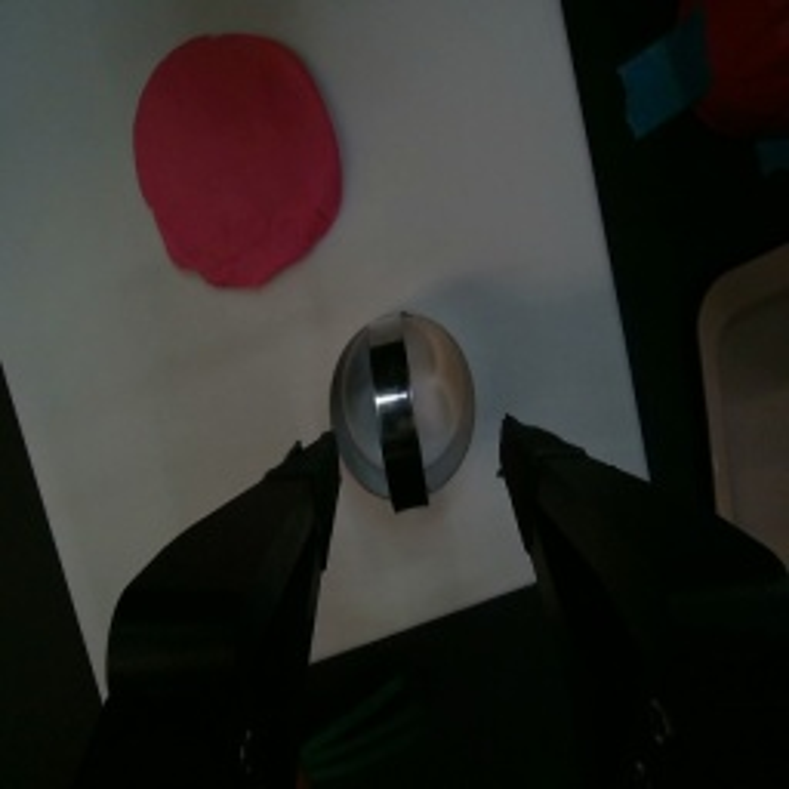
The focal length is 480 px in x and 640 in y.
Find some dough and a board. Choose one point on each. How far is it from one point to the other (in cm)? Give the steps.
Dough: at (235, 155), depth ~ 20.1 cm
Board: at (466, 186), depth ~ 20.4 cm
Difference across the image ~ 9.8 cm
Depth difference = 20.4 - 20.1 = 0.3 cm
Total distance = sqrt(difference across the image**2 + depth difference**2) = sqrt(9.8**2 + 0.3**2) = 9.8 cm
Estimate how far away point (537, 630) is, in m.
0.229
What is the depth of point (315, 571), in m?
0.121
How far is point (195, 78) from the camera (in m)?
0.199
